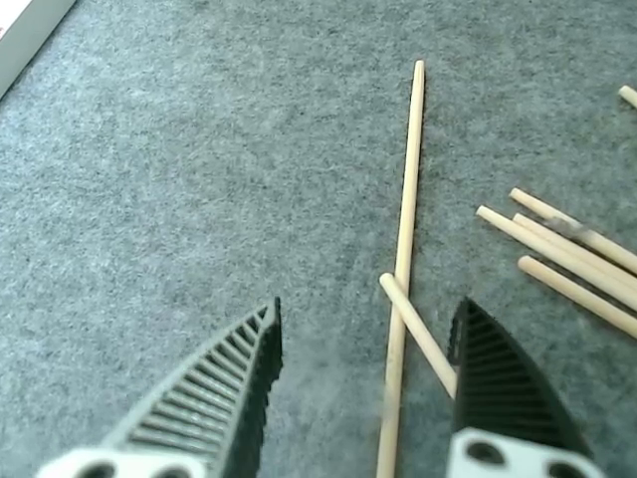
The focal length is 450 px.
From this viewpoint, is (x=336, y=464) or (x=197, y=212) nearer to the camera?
(x=336, y=464)

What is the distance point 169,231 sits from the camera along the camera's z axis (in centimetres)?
20.2

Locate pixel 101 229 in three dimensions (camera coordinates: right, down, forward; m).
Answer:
(-0.099, -0.004, 0.208)

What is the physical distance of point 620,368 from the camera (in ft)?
0.503

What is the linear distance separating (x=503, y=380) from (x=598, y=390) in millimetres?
86

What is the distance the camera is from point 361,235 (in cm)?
18.8

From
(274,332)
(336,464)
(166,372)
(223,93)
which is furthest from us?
(223,93)

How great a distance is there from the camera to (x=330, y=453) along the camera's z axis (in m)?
0.155

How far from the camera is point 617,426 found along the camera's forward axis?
14.6 centimetres

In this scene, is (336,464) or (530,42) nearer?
(336,464)

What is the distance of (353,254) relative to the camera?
18.5 cm

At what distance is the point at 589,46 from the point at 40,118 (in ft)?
0.929

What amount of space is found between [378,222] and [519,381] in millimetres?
106

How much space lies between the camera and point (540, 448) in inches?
2.89

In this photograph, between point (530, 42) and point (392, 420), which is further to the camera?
point (530, 42)

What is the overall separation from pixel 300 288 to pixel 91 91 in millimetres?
169

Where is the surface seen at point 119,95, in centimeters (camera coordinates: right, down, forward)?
(-10.6, -7.7, 24.4)

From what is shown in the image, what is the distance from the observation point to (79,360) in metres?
0.182

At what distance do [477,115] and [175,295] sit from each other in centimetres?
15.6

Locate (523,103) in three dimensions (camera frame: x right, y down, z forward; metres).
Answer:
(0.094, -0.061, 0.205)

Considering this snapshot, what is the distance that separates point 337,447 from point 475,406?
83 millimetres

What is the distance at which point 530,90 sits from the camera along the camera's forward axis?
0.207m

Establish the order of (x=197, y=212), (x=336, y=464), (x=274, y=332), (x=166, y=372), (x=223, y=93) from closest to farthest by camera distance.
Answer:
1. (x=274, y=332)
2. (x=336, y=464)
3. (x=166, y=372)
4. (x=197, y=212)
5. (x=223, y=93)
